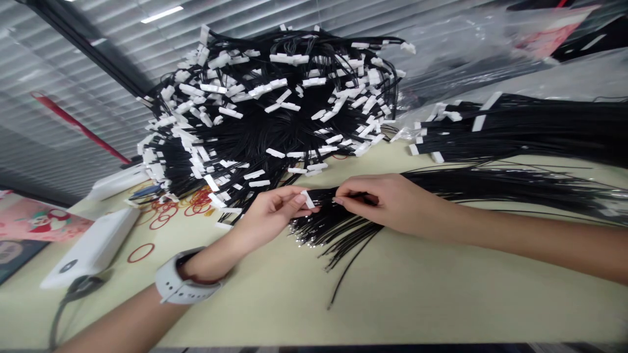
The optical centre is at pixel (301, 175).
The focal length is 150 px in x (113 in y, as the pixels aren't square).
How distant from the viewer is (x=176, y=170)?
34.9 cm

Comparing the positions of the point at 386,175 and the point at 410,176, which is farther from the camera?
the point at 410,176

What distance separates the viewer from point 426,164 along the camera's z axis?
0.796 ft

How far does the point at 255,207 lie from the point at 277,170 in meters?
0.11

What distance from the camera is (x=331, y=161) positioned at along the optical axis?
0.31 metres

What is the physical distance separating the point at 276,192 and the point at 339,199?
0.249 ft

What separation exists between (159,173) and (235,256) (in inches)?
12.32

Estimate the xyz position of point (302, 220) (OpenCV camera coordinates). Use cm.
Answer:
(0.1, 8.2, 21.3)

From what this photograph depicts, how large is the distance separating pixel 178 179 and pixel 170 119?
7.81 inches

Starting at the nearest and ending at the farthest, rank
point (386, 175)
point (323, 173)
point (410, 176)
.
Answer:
point (386, 175), point (410, 176), point (323, 173)

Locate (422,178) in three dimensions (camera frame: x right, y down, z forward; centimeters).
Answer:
(17.0, 0.5, 21.6)

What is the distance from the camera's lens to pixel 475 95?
28.8cm

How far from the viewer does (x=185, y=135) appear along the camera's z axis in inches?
8.39

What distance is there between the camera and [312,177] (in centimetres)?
28.3

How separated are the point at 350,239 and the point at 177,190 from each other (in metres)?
0.39

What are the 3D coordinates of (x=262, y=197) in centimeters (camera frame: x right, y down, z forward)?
(-4.6, 3.4, 18.1)

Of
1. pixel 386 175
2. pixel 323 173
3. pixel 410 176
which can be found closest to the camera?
pixel 386 175

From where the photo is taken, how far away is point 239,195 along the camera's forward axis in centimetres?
24.9

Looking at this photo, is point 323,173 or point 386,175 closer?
point 386,175

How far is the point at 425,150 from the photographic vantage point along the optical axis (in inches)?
9.92

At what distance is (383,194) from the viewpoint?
0.455ft

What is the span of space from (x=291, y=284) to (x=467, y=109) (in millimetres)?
419
